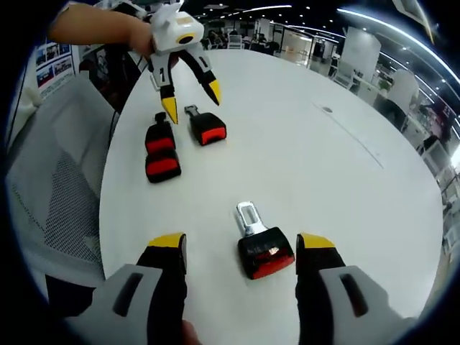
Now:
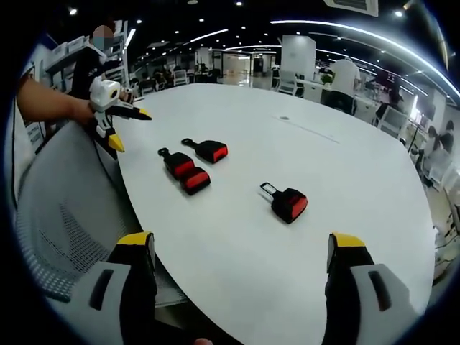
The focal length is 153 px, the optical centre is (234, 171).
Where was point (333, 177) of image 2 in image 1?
[359, 219]
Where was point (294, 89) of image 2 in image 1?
[349, 84]
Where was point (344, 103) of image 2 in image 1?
[396, 116]
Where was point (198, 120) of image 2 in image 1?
[223, 86]
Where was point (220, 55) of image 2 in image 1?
[281, 30]
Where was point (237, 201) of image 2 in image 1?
[200, 214]
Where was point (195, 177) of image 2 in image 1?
[158, 163]
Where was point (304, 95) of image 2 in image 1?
[358, 93]
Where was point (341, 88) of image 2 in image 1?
[396, 99]
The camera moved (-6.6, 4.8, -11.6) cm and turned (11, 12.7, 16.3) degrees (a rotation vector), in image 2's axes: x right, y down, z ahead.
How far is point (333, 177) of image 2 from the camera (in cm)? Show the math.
In image 1: (359, 219)
Lens distortion: too large to triangulate
Depth by eye ≈ 33.1 cm
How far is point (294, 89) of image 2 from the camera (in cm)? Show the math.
In image 1: (349, 84)
Lens distortion: too large to triangulate
Depth by eye ≈ 248.1 cm
